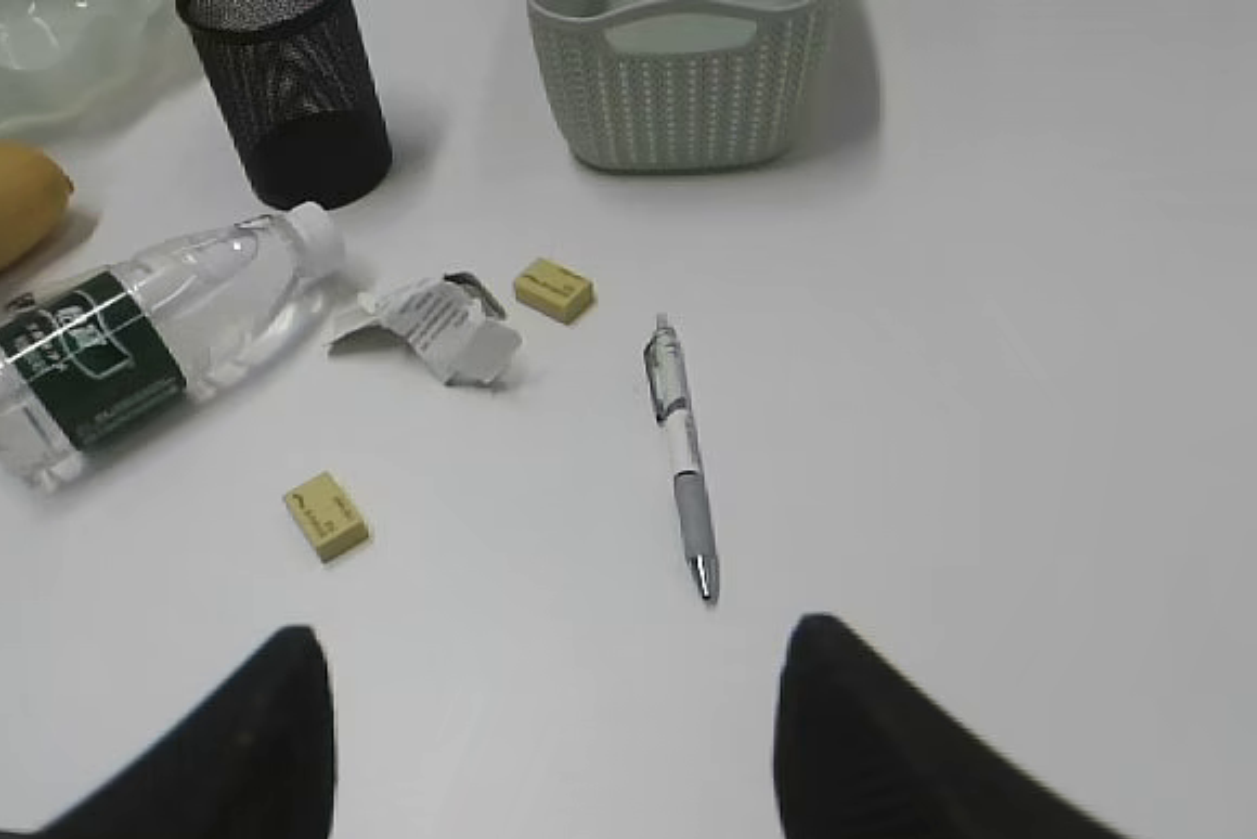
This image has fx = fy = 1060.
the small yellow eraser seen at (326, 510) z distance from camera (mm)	420
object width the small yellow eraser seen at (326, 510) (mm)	22
